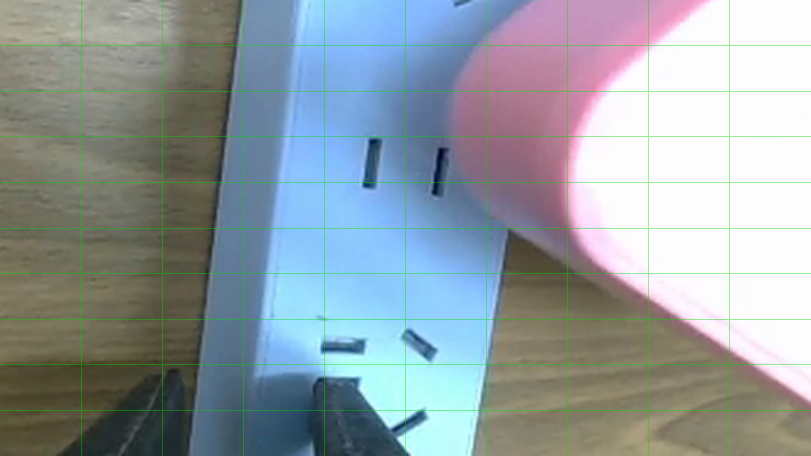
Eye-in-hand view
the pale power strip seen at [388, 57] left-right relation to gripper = right
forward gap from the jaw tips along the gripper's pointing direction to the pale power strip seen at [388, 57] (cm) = 3.8
